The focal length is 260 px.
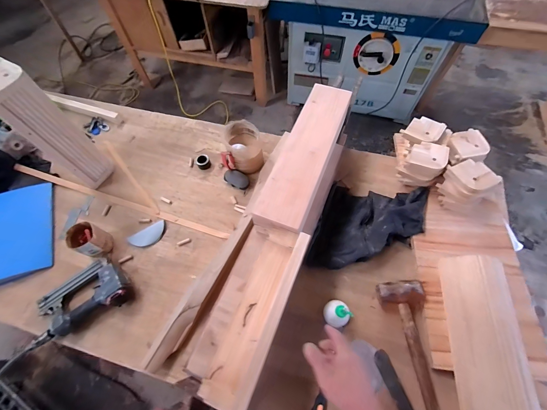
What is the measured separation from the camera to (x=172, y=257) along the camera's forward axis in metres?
0.750

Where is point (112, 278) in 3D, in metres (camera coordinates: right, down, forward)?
(-0.410, 0.186, 0.648)

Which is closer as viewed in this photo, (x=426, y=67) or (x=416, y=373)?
(x=416, y=373)

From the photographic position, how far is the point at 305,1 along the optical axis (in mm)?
1354

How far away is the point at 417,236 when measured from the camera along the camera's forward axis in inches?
28.80

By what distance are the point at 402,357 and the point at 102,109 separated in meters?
1.266

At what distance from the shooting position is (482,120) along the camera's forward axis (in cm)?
191.1

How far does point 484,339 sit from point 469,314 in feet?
0.175

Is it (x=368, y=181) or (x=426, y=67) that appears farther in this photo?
(x=426, y=67)

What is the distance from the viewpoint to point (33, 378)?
1.182 m

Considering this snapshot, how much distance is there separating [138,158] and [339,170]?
2.293 ft

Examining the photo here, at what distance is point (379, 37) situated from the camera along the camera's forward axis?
4.619 ft

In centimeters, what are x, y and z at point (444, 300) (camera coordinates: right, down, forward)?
(43.0, 24.2, 64.2)

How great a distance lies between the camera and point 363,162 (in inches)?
34.61

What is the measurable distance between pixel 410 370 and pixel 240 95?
201.0 cm

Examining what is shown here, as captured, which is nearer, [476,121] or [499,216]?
[499,216]

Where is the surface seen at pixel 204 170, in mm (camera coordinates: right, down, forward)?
(-239, -118, 885)

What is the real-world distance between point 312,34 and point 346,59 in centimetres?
25.2

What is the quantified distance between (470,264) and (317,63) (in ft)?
4.739

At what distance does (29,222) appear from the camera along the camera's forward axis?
0.814 meters

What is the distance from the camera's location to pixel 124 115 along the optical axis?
3.230 feet

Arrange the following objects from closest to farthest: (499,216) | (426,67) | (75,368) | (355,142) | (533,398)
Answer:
(533,398) < (499,216) < (75,368) < (426,67) < (355,142)

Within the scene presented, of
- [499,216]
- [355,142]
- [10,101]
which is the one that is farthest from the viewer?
[355,142]
